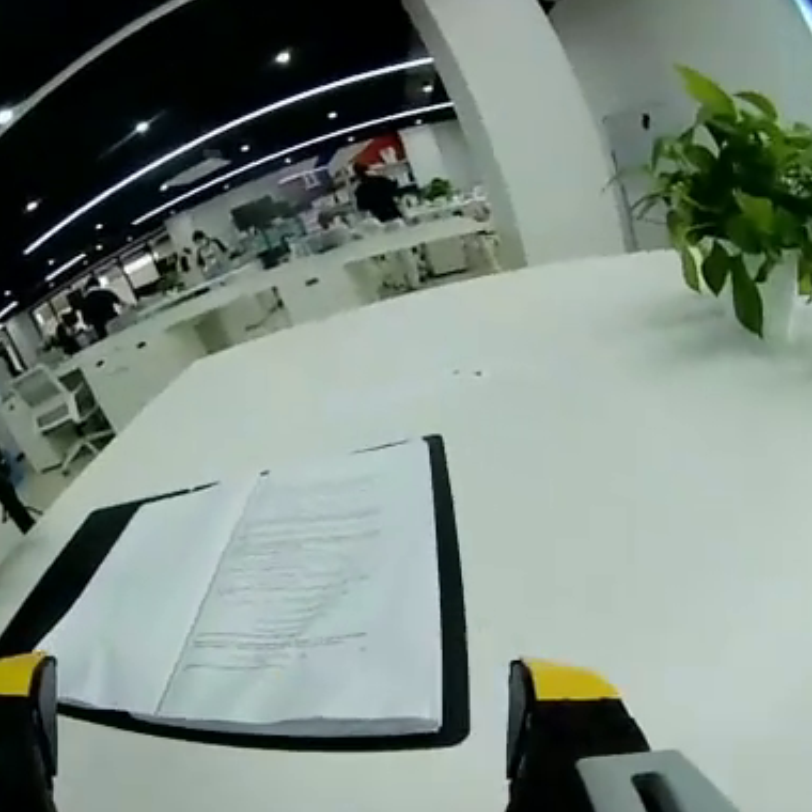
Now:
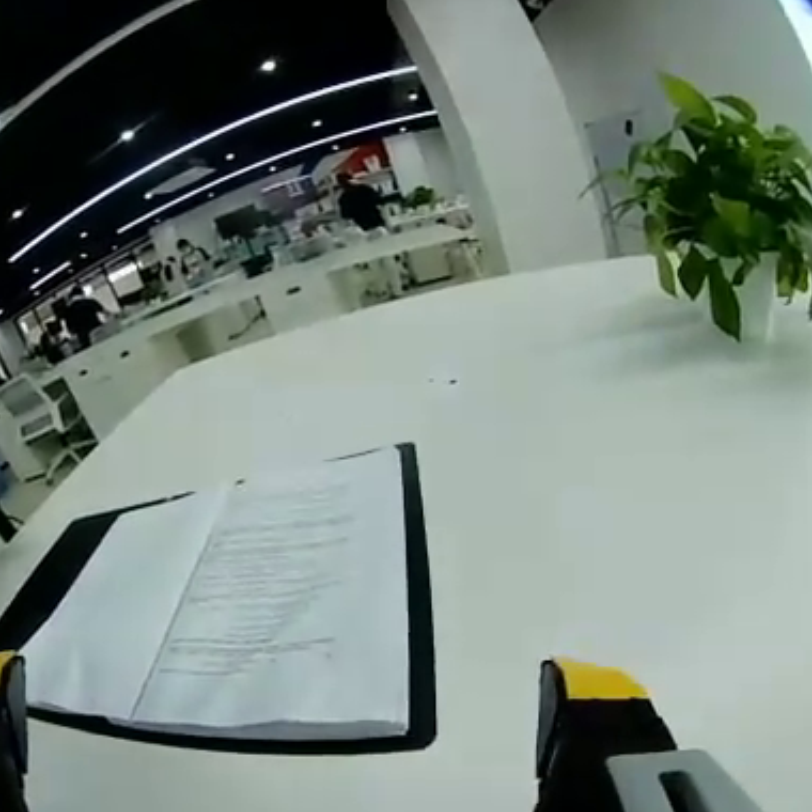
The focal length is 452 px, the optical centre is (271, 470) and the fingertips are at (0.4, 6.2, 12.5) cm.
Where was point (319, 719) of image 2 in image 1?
[349, 715]
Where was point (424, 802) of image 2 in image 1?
[450, 800]
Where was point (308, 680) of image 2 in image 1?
[339, 675]
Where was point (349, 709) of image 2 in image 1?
[381, 705]
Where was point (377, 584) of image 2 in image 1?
[407, 578]
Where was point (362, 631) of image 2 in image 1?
[393, 625]
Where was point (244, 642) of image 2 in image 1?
[273, 636]
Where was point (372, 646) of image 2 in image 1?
[404, 641]
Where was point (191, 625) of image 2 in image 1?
[217, 618]
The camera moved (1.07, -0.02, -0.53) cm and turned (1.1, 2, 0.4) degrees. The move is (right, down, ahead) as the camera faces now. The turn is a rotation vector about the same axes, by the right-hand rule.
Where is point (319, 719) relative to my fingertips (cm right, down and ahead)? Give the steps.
Same point in image 1: (349, 715)
Lens distortion: too large to triangulate
Depth by eye ≈ 22.5 cm
Right of the camera ≈ 2.7 cm
Down from the camera ≈ 13.9 cm
From the fingertips = (right, down, depth) - fingertips = (2.7, 13.9, 22.5) - (0.4, 6.2, 12.5) = (2.3, 7.7, 10.0) cm
Between the fingers? no
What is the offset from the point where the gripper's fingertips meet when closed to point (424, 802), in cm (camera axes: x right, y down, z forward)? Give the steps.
Same point in image 1: (450, 800)
Lens distortion: too large to triangulate
Depth by eye ≈ 17.1 cm
Right of the camera ≈ 7.6 cm
Down from the camera ≈ 16.5 cm
From the fingertips = (right, down, depth) - fingertips = (7.6, 16.5, 17.1) - (0.4, 6.2, 12.5) = (7.2, 10.3, 4.6) cm
Between the fingers? no
